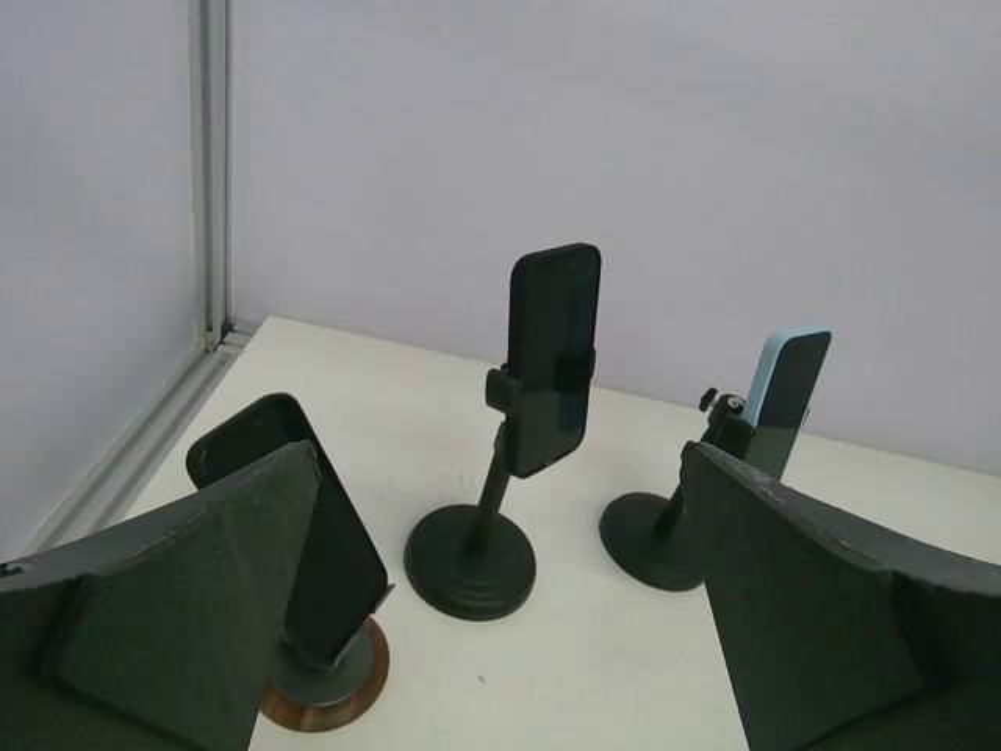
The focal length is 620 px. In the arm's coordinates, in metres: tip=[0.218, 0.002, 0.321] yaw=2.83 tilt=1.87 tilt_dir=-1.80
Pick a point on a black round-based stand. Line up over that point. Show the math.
Black round-based stand: pixel (470, 562)
Where the gripper would land: below the picture
Error right in the picture ≈ 0.041 m
Error up in the picture ≈ 0.223 m
Picture right, in the arm's axes = (cos(yaw), sin(yaw)) = (cos(2.83), sin(2.83)) = (-0.952, 0.307)
Picture up, in the arm's axes = (-sin(yaw), cos(yaw)) = (-0.307, -0.952)
Move = error right × picture right + error up × picture up = 0.041 × (-0.952, 0.307) + 0.223 × (-0.307, -0.952) = (-0.107, -0.200) m
Target = tip + move = (0.218, 0.002) + (-0.107, -0.200) = (0.111, -0.198) m
Length of the move = √((-0.107)² + (-0.200)²) = 0.227 m
Lined up already (within 0.02 m)? 0.227 ≥ 0.02, so no
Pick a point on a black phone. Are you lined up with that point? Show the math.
Black phone: pixel (341, 564)
Where the gripper would land: below the picture
Error right in the picture ≈ -0.050 m
Error up in the picture ≈ 0.136 m
Picture right, in the arm's axes = (cos(yaw), sin(yaw)) = (cos(2.83), sin(2.83)) = (-0.952, 0.307)
Picture up, in the arm's axes = (-sin(yaw), cos(yaw)) = (-0.307, -0.952)
Move = error right × picture right + error up × picture up = -0.050 × (-0.952, 0.307) + 0.136 × (-0.307, -0.952) = (0.006, -0.145) m
Target = tip + move = (0.218, 0.002) + (0.006, -0.145) = (0.224, -0.143) m
Length of the move = √(0.006² + (-0.145)²) = 0.145 m
Lined up (within 0.02 m)? 0.145 ≥ 0.02, so no
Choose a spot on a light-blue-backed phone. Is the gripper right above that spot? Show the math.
Light-blue-backed phone: pixel (784, 398)
Where the gripper would land: below the picture
Error right in the picture ≈ 0.235 m
Error up in the picture ≈ 0.254 m
Picture right, in the arm's axes = (cos(yaw), sin(yaw)) = (cos(2.83), sin(2.83)) = (-0.952, 0.307)
Picture up, in the arm's axes = (-sin(yaw), cos(yaw)) = (-0.307, -0.952)
Move = error right × picture right + error up × picture up = 0.235 × (-0.952, 0.307) + 0.254 × (-0.307, -0.952) = (-0.302, -0.170) m
Target = tip + move = (0.218, 0.002) + (-0.302, -0.170) = (-0.084, -0.168) m
Length of the move = √((-0.302)² + (-0.170)²) = 0.347 m
Lined up (within 0.02 m)? 0.347 ≥ 0.02, so no
